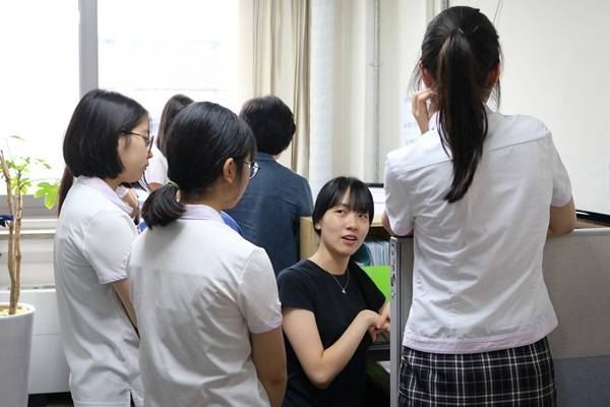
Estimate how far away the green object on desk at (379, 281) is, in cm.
224.2
